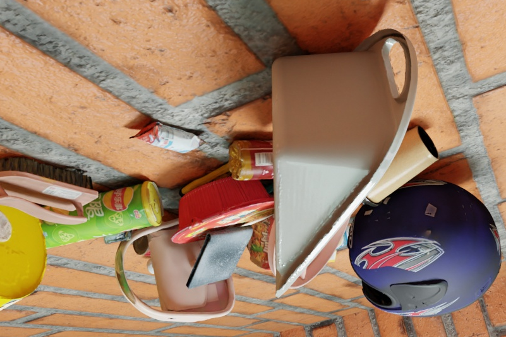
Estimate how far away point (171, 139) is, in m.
0.74
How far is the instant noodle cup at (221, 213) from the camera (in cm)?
93.9
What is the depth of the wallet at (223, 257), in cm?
98.1
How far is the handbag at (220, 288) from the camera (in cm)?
100.6
